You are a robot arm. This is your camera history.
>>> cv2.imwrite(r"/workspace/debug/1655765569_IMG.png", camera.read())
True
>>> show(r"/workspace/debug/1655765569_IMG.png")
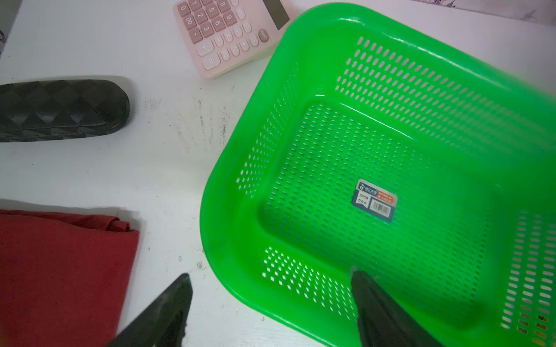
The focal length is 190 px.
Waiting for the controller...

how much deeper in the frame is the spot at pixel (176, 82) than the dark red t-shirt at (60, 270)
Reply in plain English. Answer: Just about 6.4 centimeters.
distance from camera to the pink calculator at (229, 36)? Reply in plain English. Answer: About 25.7 centimeters.
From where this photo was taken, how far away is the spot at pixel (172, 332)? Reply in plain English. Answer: Depth: 7.9 centimeters.
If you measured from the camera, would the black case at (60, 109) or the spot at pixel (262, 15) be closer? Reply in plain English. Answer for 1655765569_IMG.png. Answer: Closer: the black case at (60, 109)
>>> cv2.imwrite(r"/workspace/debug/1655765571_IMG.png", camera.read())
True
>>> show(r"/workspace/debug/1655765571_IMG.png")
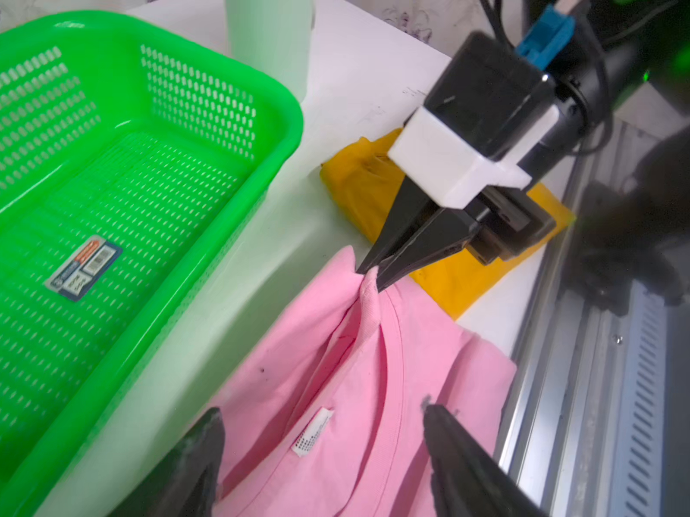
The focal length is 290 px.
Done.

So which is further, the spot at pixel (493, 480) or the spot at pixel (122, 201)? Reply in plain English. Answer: The spot at pixel (122, 201) sits farther back.
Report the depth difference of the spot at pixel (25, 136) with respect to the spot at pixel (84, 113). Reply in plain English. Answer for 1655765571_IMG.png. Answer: About -3.7 centimeters.
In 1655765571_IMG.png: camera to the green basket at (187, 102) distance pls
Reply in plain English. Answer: The camera is 30.0 centimeters from the green basket at (187, 102).
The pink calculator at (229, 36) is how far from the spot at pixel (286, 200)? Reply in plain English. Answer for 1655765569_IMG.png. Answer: I'd say 21.4 centimeters.
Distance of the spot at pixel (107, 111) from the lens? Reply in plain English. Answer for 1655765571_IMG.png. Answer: 30.4 centimeters.
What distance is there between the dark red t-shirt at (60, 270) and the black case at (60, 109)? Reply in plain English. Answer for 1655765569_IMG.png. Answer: Looks like 15.8 centimeters.
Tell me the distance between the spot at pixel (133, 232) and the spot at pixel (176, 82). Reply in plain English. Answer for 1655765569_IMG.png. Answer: About 18.2 centimeters, straight-line.
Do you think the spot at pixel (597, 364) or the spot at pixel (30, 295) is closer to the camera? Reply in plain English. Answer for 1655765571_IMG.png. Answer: the spot at pixel (30, 295)
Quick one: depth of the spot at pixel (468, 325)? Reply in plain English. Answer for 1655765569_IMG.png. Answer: Close to 22.4 centimeters.
